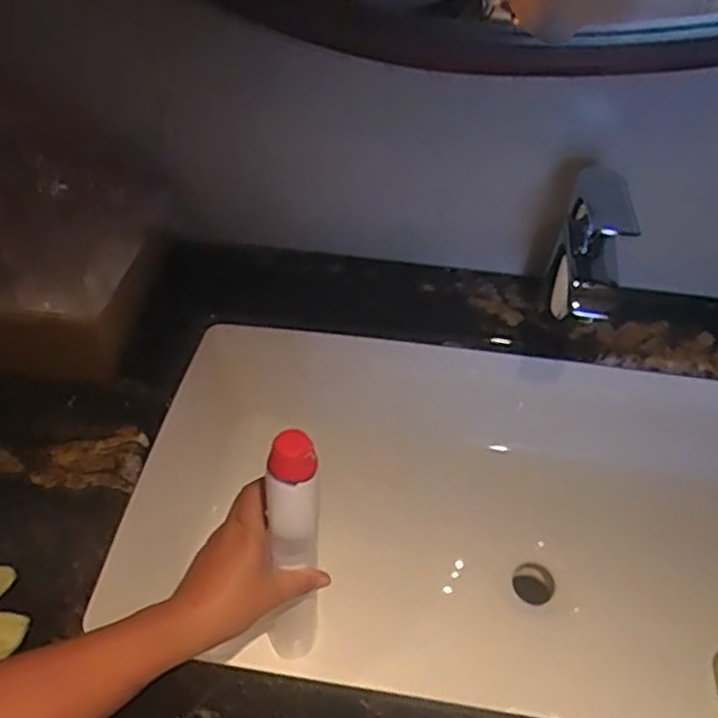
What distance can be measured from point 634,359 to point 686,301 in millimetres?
109

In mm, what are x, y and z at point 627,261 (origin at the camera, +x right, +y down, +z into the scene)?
(287, -105, 766)

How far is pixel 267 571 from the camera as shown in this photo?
0.52 metres

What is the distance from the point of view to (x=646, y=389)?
2.373 feet

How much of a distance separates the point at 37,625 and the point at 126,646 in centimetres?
11.3

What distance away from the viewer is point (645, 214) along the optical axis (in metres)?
0.72

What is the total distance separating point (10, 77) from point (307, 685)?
1.857 feet

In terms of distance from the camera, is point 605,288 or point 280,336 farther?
point 280,336

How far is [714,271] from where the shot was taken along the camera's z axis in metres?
0.77

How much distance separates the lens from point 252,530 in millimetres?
521

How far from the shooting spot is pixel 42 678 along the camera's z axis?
404mm

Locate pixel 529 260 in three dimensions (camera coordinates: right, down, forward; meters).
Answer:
(0.188, -0.109, 0.789)

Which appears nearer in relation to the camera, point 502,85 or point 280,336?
point 502,85

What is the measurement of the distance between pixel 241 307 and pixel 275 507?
1.010 feet

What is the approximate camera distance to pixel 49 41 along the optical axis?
613mm

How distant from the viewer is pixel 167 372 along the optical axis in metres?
0.69

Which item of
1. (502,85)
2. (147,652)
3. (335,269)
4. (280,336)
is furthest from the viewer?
(335,269)

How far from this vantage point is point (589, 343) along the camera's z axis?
743mm

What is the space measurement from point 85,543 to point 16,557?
0.166 ft

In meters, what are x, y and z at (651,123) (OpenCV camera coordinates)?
(0.266, -0.213, 0.650)

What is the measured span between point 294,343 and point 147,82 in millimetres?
303

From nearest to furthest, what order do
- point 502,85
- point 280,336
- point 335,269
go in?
point 502,85 → point 280,336 → point 335,269
